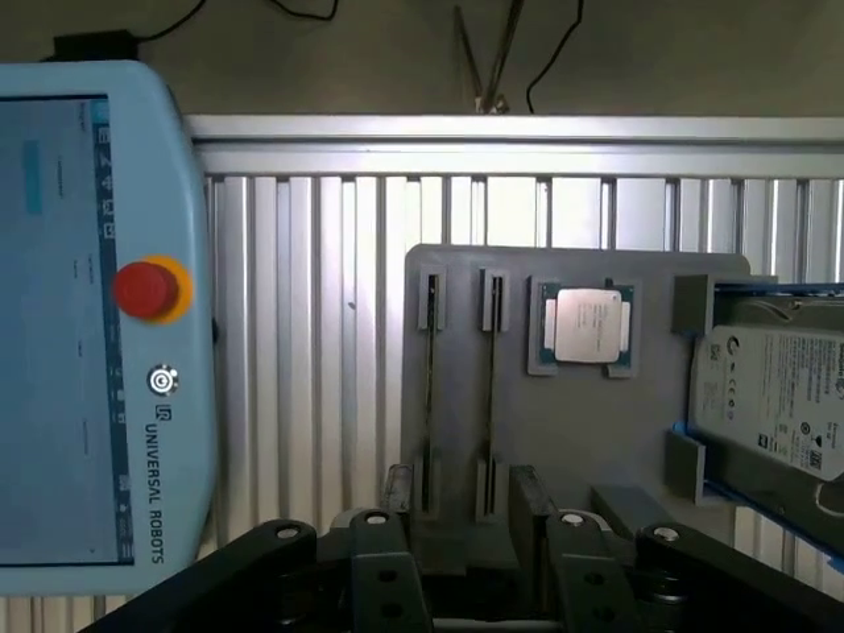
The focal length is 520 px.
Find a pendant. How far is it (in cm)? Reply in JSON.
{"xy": [79, 318], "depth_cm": 28.6}
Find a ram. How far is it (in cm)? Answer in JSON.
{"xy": [491, 397], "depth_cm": 31.1}
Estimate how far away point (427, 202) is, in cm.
31.8
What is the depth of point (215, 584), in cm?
8.1
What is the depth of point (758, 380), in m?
0.246
